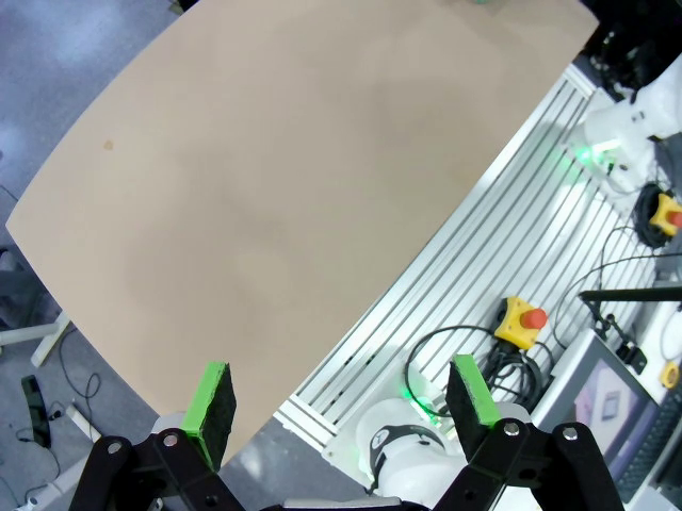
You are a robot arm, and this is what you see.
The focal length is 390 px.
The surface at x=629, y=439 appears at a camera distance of sixty-six centimetres.
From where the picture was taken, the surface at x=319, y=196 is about fifty-seven centimetres away.
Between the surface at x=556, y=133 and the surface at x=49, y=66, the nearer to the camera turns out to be the surface at x=556, y=133.
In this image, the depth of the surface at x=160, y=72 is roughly fifty-six centimetres.
